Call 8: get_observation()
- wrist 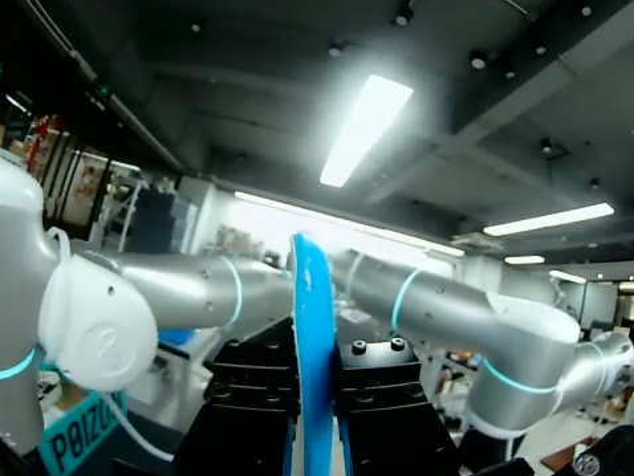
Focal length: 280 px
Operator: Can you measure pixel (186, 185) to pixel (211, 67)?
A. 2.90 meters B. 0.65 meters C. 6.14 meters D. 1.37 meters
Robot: A. 2.90 meters
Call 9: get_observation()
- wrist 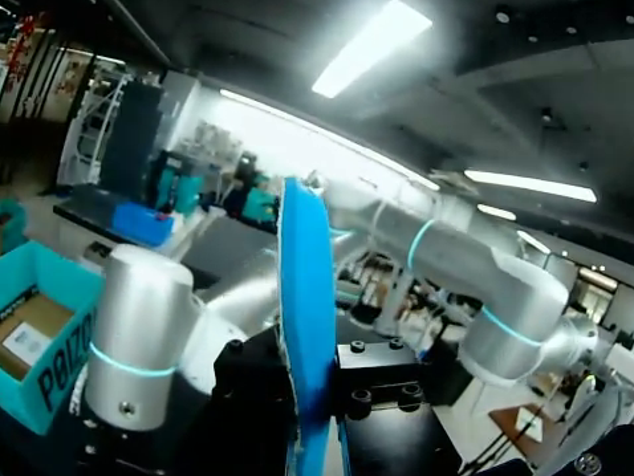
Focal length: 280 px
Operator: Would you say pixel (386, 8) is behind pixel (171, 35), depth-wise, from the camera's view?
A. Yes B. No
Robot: B. No
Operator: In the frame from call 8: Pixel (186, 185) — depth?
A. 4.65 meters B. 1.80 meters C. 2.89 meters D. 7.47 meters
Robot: A. 4.65 meters
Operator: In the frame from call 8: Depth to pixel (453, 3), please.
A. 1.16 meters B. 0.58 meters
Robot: A. 1.16 meters
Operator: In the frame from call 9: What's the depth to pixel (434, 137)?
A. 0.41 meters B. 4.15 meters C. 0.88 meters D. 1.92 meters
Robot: B. 4.15 meters
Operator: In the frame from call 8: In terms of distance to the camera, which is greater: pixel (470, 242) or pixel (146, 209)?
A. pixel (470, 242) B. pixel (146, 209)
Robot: A. pixel (470, 242)
